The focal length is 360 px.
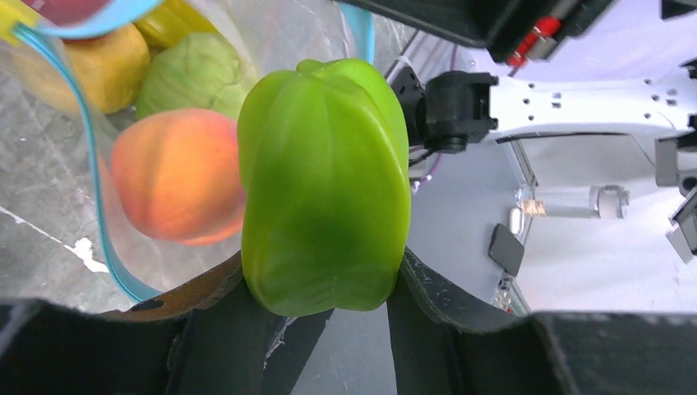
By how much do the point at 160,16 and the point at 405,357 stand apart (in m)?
0.277

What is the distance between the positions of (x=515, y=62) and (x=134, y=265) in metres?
0.303

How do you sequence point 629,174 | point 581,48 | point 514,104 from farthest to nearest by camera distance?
point 629,174 > point 581,48 > point 514,104

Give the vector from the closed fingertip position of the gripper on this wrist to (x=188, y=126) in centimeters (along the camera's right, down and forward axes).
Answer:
(-7.1, -5.3, 2.3)

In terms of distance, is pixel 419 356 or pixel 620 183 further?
pixel 620 183

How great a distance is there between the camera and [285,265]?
0.313 ft

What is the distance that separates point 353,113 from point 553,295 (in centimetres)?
131.1

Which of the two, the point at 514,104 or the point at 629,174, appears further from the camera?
the point at 629,174

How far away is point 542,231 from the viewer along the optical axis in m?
1.096

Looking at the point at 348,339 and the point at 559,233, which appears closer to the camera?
the point at 348,339

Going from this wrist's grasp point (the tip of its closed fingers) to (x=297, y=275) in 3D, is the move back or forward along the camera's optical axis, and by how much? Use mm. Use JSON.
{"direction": "back", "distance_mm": 51}

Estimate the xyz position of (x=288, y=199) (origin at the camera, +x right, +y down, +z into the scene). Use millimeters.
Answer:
(-14, 0, 86)

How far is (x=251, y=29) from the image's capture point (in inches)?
14.10

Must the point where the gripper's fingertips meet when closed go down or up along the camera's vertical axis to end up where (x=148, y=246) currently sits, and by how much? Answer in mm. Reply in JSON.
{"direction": "down", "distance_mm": 22}

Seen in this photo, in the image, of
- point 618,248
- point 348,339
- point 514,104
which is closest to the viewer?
point 514,104

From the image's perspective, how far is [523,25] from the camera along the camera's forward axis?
0.119 meters

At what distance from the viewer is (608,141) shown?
0.811 metres

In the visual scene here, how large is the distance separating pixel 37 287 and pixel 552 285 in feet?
4.259

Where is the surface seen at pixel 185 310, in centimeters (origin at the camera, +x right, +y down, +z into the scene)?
(-3.2, 2.2, 7.0)

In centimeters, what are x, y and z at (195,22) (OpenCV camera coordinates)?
(-11.5, -13.3, 26.5)

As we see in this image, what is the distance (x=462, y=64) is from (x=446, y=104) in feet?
0.984

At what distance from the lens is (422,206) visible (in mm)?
559

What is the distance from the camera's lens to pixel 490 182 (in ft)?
2.381

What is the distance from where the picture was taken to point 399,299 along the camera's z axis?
0.102 m

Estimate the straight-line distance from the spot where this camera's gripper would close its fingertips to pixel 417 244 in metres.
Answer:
0.421

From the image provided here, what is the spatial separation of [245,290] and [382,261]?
0.038 metres

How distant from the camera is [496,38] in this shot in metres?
0.129
